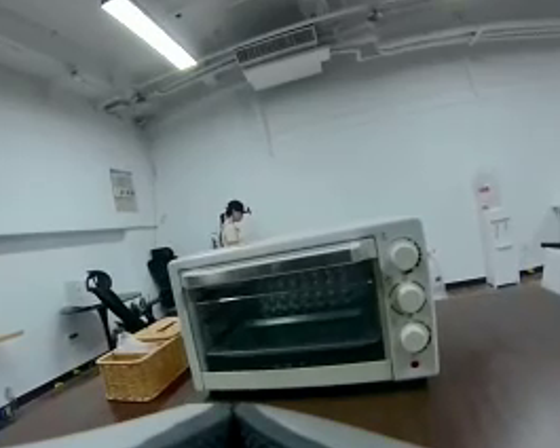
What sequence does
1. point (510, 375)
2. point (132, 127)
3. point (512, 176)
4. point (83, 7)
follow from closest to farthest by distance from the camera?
point (510, 375)
point (83, 7)
point (512, 176)
point (132, 127)

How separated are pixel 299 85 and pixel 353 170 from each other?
1300 millimetres

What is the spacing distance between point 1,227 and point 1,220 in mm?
54

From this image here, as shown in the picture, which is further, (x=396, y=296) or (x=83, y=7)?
(x=83, y=7)

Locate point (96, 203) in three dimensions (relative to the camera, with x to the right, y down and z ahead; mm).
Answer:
(-2074, -256, 3264)

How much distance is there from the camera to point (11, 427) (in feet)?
1.42

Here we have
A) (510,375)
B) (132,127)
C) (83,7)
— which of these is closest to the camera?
(510,375)

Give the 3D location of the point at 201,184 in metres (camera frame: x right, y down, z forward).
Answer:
(-1.070, -0.551, 4.311)

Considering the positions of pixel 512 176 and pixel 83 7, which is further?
pixel 512 176

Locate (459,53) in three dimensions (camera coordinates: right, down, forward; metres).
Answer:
(2.242, -2.097, 3.549)

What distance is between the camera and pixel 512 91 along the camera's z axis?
3411 millimetres

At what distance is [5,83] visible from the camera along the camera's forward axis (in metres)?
2.23

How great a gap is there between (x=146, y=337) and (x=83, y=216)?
2972 mm

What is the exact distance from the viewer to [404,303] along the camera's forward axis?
1.459ft

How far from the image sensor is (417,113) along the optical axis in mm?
3681

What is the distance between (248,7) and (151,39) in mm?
1355

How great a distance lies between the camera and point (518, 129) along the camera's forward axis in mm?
3402

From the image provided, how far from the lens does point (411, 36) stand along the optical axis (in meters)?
3.19

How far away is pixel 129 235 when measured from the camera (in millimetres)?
3802

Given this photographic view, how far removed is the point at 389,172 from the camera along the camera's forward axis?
3758 mm

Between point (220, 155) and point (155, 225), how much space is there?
138.0 centimetres

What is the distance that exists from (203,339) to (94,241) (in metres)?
3.26

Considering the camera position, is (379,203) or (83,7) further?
(379,203)
